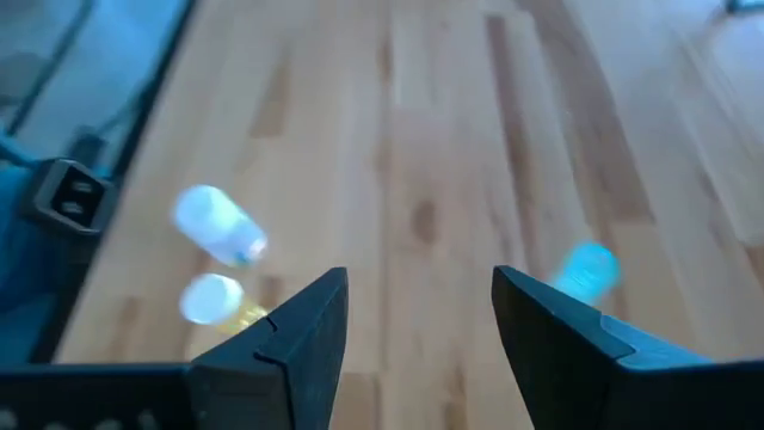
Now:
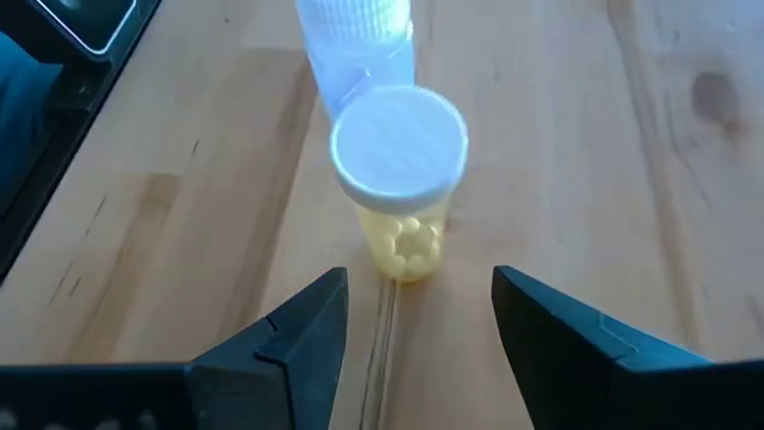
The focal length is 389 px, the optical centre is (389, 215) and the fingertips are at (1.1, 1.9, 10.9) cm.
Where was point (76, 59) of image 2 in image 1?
[75, 235]
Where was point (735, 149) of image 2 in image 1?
[428, 251]
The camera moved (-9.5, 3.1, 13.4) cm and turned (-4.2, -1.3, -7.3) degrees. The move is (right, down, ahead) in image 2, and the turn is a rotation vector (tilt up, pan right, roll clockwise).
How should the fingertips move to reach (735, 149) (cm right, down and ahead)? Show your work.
In image 1: (428, 251)
Lens distortion: small
With the camera's turn undone = (428, 251) rotated by (4.2, 1.3, 7.3) degrees = (434, 228)
Parallax in x = 434 - 735 = -301 px
Pixels from centre = 434 - 389 = 45 px
Depth = (focal length * move right - pixels from centre * move ahead) / parallax = (389 * (-9.5) - 45 * 13.4) / (-301) = (-3695.5 - 603) / (-301) = -4298.5 / (-301) = 14.3 cm
Right of the camera: about 12.9 cm
Down from the camera: about -2.4 cm
Offset = (right, down, depth) - fingertips = (12.9, -2.4, 14.3) - (1.1, 1.9, 10.9) = (11.8, -4.3, 3.4) cm
Would the fingertips close on that exact spot? no
